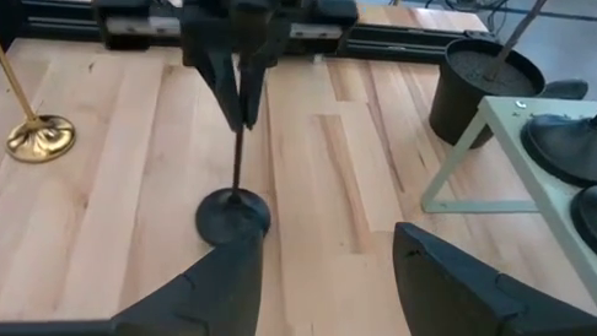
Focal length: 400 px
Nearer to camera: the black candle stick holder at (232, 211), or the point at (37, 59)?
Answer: black candle stick holder at (232, 211)
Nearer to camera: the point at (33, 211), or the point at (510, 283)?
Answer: point at (510, 283)
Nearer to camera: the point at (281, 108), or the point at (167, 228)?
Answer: point at (167, 228)
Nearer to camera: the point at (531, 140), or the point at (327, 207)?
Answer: point at (531, 140)
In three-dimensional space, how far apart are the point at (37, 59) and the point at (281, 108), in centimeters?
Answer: 32.1
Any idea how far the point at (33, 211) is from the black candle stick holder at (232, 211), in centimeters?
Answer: 18.4
